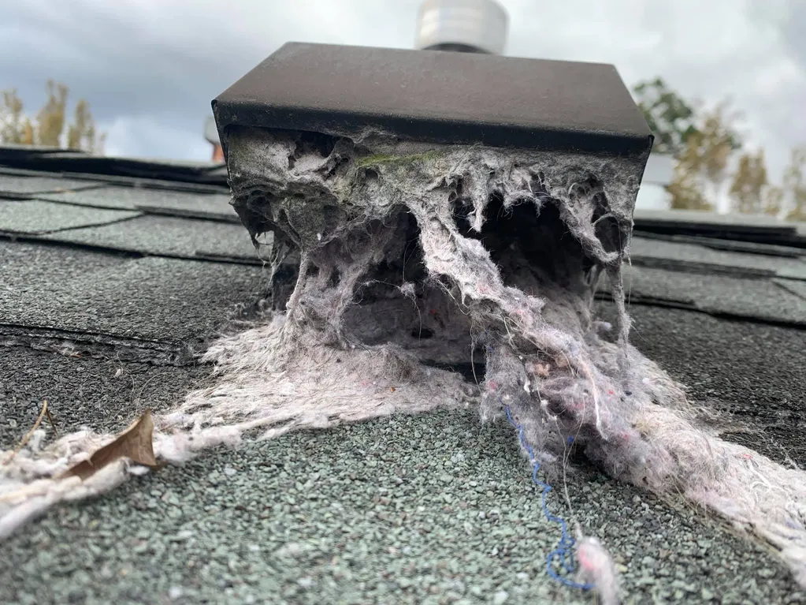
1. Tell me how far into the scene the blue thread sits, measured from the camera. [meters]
0.310 m.
